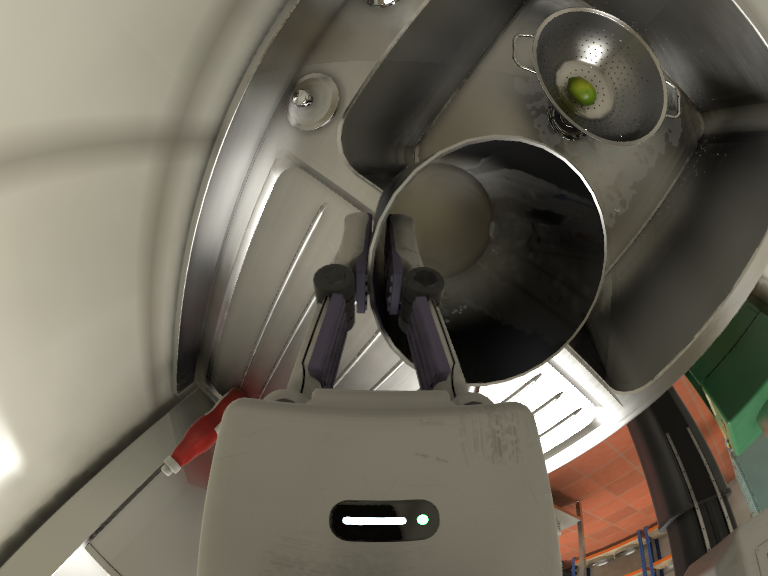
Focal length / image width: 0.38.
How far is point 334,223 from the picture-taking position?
311mm

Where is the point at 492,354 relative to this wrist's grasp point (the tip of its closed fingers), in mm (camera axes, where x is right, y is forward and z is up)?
(62, 13, -54)

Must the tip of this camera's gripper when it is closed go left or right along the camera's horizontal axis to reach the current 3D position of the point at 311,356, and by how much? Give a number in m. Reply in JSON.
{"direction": "left", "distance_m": 0.018}

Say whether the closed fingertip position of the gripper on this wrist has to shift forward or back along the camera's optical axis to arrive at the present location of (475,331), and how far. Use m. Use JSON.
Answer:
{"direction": "forward", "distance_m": 0.036}

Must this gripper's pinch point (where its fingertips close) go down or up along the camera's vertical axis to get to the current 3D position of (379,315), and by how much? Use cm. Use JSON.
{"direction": "down", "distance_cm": 2.9}

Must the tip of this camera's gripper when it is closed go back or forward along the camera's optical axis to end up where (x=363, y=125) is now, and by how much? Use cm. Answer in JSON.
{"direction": "forward", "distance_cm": 16.5}

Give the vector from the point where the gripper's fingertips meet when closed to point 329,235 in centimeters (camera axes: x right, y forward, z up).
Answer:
(-5.9, 18.3, 4.1)

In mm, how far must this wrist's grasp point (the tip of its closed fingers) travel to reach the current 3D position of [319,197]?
201

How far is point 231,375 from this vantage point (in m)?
0.490

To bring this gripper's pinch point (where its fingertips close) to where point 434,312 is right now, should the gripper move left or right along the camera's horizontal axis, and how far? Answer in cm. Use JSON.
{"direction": "right", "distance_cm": 1.9}

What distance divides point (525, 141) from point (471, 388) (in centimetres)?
12.2

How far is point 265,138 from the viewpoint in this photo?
292 millimetres

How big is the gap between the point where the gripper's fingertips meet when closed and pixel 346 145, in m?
0.204

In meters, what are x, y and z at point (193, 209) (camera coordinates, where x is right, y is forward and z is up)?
(-0.233, 0.292, 0.096)

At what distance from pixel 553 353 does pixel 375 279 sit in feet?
0.316

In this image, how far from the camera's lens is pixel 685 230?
286 mm

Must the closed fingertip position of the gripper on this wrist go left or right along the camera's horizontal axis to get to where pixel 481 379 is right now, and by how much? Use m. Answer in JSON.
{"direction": "right", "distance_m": 0.050}

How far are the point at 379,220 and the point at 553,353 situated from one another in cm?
10.7

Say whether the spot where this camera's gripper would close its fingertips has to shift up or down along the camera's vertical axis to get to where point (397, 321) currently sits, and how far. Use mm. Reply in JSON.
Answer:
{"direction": "down", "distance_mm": 34}

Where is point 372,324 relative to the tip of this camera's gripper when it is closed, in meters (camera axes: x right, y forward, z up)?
(-0.011, 0.207, -0.061)
